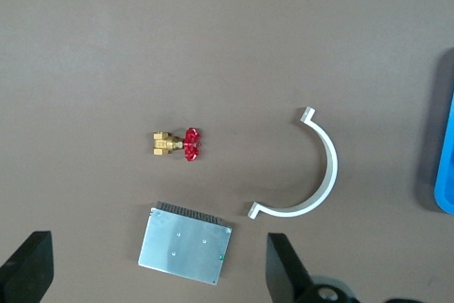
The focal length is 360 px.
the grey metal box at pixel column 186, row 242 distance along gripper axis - 0.39 metres.
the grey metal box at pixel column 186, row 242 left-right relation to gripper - Right.
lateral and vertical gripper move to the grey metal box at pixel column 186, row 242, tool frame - Right by 0.02 metres, down by 0.17 metres.
